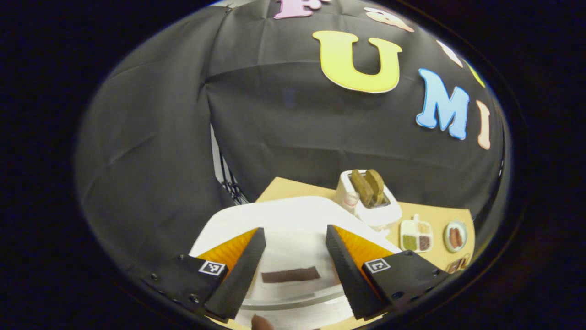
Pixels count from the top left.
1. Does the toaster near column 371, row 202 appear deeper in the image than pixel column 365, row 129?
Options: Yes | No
No
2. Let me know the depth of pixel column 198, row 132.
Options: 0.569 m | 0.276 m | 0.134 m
0.569 m
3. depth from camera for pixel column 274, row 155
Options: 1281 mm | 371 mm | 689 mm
689 mm
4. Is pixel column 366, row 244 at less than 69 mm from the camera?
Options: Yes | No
No
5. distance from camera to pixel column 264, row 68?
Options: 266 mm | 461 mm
461 mm
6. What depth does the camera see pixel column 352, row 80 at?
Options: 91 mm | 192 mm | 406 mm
406 mm
